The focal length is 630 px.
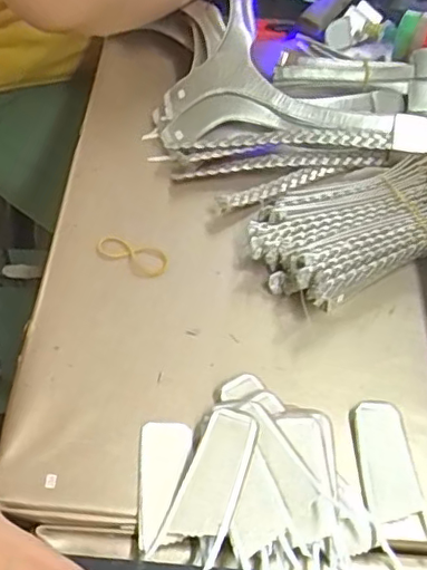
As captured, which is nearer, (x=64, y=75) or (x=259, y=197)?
(x=259, y=197)

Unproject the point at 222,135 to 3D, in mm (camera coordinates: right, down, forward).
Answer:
(7, -113, 491)

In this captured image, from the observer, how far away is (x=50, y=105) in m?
0.709

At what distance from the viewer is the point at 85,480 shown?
324 millimetres

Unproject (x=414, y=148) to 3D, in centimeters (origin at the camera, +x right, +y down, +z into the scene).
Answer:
(15.1, -10.1, 48.6)

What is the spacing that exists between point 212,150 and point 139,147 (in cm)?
6.2

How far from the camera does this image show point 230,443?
0.326 meters

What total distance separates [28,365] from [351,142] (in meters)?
0.288

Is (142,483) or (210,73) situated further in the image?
(210,73)

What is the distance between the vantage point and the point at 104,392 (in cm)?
35.9

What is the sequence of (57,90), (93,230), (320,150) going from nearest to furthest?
(93,230) → (320,150) → (57,90)

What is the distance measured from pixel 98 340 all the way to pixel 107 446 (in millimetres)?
70

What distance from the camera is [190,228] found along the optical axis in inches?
17.88

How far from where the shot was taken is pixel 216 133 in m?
0.496

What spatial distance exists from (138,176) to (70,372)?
18.2cm

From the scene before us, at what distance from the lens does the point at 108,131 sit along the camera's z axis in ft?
1.683

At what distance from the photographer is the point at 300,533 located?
298 mm

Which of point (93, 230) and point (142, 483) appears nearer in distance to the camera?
point (142, 483)

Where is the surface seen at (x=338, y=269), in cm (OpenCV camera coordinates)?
(7.9, -0.9, 40.2)

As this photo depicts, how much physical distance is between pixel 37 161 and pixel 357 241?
41.2 centimetres

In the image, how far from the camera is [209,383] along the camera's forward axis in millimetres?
370

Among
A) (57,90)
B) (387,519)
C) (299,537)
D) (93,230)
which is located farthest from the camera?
(57,90)

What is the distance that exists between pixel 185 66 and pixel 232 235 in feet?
0.623
